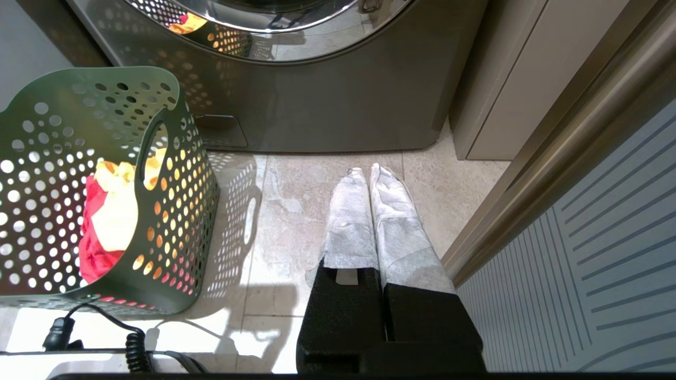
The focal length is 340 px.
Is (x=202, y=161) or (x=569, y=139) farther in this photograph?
(x=202, y=161)

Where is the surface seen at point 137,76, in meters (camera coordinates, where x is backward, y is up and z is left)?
(-0.580, 0.193, 0.350)

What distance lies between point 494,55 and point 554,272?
44.4 cm

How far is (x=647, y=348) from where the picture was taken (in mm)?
202

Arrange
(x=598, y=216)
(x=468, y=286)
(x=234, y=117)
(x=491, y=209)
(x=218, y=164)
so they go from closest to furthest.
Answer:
(x=598, y=216)
(x=491, y=209)
(x=468, y=286)
(x=234, y=117)
(x=218, y=164)

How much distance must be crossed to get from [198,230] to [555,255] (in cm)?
59.1

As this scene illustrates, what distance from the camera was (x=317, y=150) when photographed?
0.82m

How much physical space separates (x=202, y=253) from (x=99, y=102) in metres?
0.34

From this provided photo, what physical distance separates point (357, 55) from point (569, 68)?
353 mm

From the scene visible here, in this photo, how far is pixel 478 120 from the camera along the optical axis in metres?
0.71

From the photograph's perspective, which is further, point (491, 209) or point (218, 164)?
point (218, 164)

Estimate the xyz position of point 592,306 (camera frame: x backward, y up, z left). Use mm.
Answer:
(-246, -83, -178)

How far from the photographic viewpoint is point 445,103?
71.3cm

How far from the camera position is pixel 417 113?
716mm

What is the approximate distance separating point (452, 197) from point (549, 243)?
1.611 ft

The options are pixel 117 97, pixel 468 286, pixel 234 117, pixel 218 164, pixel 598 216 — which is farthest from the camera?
pixel 218 164

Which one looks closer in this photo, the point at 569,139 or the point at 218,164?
the point at 569,139

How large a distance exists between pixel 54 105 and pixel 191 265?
363 mm

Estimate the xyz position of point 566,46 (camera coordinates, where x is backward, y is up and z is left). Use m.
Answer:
(-0.538, 0.225, -0.348)

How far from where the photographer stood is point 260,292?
69.3 centimetres

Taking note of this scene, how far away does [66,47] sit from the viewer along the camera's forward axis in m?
0.62

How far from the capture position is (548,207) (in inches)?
11.91

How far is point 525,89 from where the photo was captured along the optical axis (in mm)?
622
